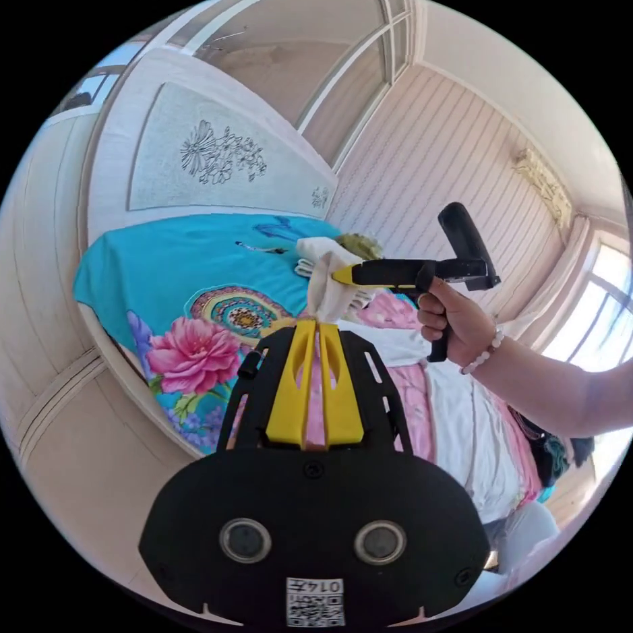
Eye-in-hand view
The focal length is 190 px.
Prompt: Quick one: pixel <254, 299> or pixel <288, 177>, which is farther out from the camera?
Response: Pixel <288, 177>

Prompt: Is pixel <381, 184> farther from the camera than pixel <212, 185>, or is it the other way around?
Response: Pixel <381, 184>

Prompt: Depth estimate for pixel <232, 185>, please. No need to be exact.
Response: About 582 millimetres

